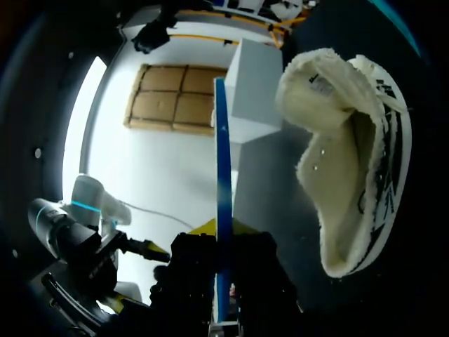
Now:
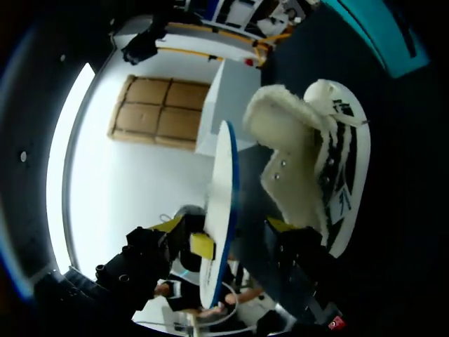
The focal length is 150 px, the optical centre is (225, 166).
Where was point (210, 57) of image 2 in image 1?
[225, 41]
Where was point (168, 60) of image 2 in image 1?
[182, 46]
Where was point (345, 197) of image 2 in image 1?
[390, 198]
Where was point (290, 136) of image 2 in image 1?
[331, 118]
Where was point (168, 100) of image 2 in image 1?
[184, 86]
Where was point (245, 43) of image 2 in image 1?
[260, 28]
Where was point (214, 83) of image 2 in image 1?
[231, 66]
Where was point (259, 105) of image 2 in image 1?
[295, 78]
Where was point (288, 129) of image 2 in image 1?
[329, 109]
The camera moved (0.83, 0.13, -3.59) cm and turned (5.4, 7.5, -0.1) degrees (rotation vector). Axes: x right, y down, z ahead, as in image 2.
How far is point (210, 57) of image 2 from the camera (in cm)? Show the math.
In image 1: (225, 41)
Lens distortion: too large to triangulate
Estimated depth ~ 117.7 cm
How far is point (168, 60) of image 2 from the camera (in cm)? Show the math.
In image 1: (182, 46)
Lens distortion: too large to triangulate
Estimated depth ~ 154.4 cm
